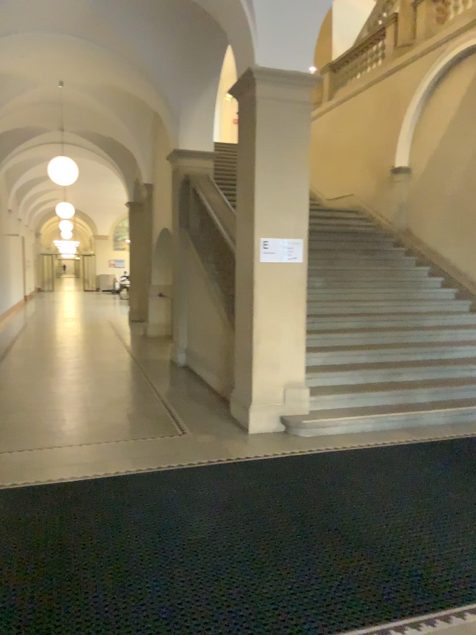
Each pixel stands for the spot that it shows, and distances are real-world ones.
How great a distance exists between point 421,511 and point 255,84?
12.1 feet

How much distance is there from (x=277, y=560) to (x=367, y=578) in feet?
1.51

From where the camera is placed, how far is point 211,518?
3.22 metres

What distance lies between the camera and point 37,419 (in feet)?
15.9

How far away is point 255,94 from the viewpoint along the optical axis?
466cm

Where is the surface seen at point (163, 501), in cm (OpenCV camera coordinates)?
(-48, 126, 345)

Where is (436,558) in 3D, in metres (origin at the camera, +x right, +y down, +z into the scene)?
(1.08, 1.34, 2.83)

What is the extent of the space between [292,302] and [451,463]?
1910mm

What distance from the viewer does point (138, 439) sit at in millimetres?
4582

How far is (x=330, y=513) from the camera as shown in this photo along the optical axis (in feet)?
10.9

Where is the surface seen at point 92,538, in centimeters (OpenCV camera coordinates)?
(-83, 129, 297)

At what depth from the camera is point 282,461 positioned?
4168 mm

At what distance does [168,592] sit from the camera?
8.22 ft

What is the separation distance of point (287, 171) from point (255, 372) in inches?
73.7

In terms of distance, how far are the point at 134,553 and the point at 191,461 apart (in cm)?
134

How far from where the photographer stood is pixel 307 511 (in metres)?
3.34

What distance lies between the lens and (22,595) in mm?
2471
